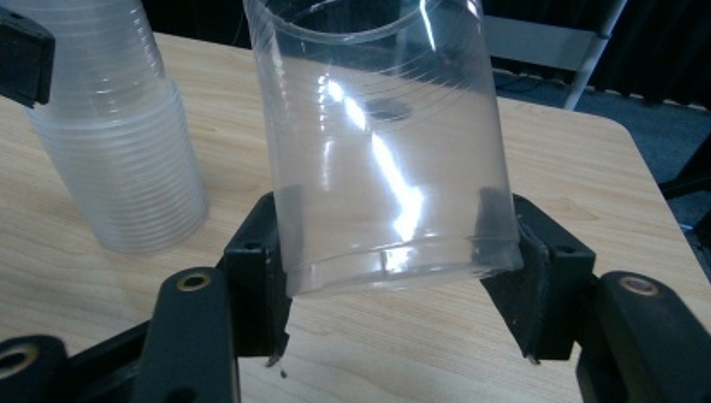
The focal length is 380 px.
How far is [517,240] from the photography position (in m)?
0.08

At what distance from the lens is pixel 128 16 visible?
16.2 cm

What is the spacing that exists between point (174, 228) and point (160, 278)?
0.100ft

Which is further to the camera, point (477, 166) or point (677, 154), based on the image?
point (677, 154)

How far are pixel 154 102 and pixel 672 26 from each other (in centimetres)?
225.0

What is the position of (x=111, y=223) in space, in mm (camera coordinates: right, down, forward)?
(-138, 12, 209)

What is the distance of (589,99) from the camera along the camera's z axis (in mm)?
1876

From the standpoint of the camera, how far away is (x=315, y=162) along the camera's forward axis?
7.3 cm

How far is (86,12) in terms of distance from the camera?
0.15 m

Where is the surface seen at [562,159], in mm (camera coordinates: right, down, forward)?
(191, -39, 347)

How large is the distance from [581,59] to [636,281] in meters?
1.74

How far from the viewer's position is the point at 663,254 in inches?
10.43

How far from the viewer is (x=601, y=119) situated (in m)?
0.41

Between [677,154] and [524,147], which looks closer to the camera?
[524,147]

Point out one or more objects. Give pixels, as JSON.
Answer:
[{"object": "single clear cup", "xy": [376, 148]}]

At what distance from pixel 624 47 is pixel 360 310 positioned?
7.177 ft

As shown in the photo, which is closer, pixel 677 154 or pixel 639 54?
pixel 677 154

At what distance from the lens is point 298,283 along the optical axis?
0.241ft
